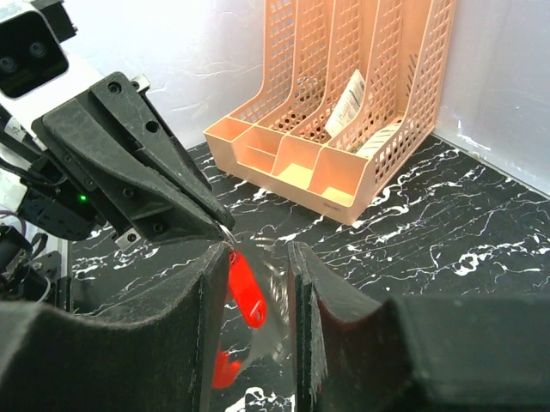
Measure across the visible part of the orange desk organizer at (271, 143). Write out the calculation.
True size ~ 36.6 cm
Opposite edges: (265, 52), (434, 127)
Apparent size = sqrt((434 - 265)**2 + (127 - 52)**2) = 185 px
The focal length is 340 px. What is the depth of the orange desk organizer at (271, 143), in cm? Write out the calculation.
Distance = focal length * true size / apparent size = 340 * 36.6 / 185 = 67.3 cm
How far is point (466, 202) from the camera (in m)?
0.52
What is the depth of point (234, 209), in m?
0.61
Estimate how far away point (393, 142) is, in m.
0.55
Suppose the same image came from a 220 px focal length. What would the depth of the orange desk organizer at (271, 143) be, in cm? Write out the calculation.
Distance = focal length * true size / apparent size = 220 * 36.6 / 185 = 43.5 cm
